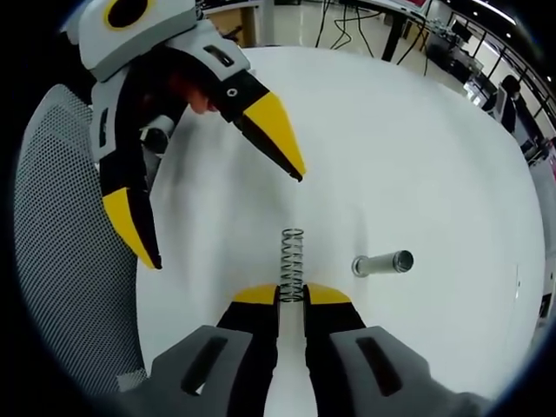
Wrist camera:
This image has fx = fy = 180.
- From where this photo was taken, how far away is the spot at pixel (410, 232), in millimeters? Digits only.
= 136
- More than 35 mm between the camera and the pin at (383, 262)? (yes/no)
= Yes
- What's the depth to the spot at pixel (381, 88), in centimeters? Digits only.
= 21.5
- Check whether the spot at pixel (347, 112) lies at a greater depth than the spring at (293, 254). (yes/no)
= Yes
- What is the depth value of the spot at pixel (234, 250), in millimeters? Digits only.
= 134
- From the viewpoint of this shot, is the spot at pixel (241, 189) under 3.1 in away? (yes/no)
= No
